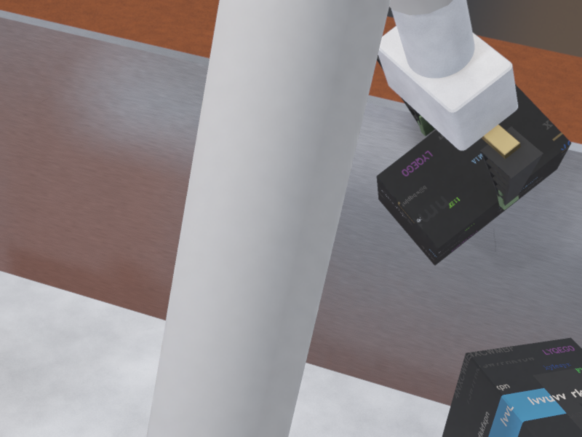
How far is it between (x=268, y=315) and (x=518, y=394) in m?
0.164

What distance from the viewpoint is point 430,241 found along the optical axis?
0.687m

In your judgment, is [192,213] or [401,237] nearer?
[192,213]

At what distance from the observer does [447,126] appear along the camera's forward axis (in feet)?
1.962

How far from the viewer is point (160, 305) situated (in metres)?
0.991

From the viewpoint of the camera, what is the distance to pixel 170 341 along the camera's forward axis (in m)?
0.309

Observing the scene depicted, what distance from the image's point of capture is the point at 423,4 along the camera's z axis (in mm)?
518

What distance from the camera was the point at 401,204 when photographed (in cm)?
69.3

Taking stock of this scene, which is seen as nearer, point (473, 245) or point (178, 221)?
point (473, 245)

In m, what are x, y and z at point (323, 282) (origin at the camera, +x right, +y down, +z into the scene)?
(0.012, 0.023, 0.310)

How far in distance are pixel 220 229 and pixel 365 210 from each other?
1.913ft

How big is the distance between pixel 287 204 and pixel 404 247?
59.8 cm

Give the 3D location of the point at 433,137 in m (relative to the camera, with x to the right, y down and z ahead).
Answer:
(0.117, -0.066, 0.705)

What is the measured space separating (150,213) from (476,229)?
374mm

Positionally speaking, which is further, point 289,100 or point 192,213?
point 192,213

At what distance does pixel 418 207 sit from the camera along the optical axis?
0.691 meters

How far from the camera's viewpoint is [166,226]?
3.081 ft
